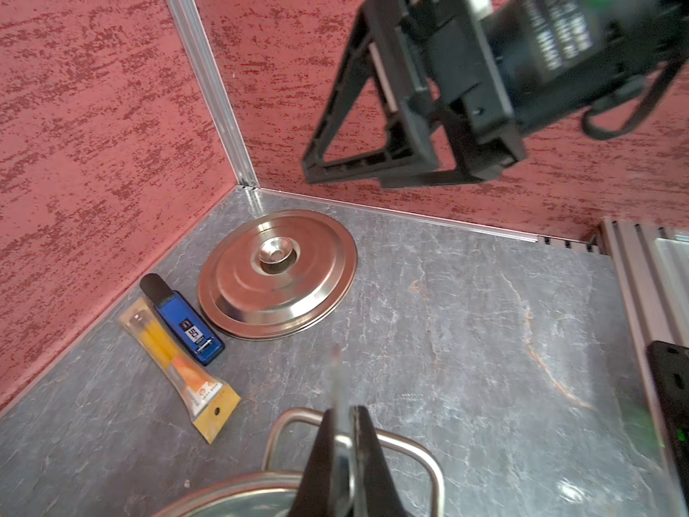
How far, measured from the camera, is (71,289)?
0.442m

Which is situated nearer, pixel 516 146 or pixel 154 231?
pixel 516 146

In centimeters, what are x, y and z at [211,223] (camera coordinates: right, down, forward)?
(-26.8, -6.5, 58.5)

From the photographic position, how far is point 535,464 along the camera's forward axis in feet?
0.921

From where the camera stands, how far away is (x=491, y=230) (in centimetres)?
51.5

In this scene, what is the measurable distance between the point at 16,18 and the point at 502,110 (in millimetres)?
542

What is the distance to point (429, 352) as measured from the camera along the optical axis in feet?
1.197

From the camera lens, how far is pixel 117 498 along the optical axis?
0.984ft

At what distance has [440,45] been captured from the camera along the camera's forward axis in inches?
4.58

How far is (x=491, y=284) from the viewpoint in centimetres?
41.9

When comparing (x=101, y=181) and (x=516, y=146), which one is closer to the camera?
(x=516, y=146)

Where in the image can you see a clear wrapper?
[173, 358]

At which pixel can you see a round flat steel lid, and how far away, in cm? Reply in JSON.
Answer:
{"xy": [277, 273], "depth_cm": 45.7}

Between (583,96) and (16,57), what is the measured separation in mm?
563

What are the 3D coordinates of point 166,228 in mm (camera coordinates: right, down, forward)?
(-347, -55, 566)

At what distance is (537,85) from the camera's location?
0.121 m

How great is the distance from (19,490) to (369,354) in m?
0.402

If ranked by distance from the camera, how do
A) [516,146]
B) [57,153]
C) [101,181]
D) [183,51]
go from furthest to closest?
[183,51] > [101,181] > [57,153] > [516,146]

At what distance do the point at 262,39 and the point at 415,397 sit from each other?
1.873 ft
